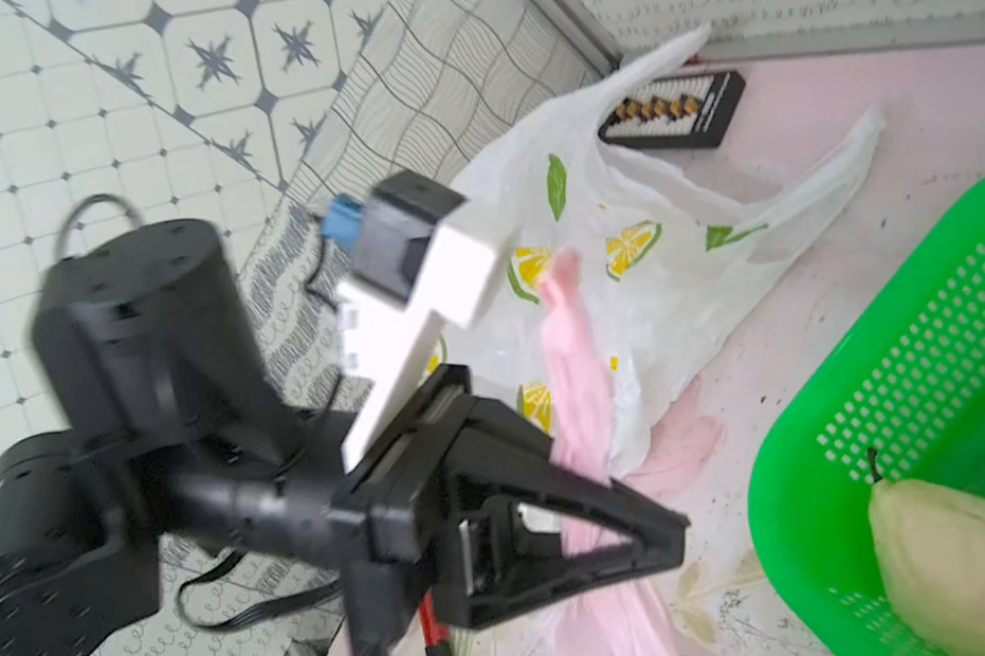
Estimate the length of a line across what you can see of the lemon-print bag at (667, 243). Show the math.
Actual span: about 26.5 cm
Endpoints: (516, 124), (750, 309)
Apparent span = sqrt((750 - 516)^2 + (309 - 124)^2) = 298 px
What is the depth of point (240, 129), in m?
0.660
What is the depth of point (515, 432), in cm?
25.2
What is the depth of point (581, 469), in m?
0.234
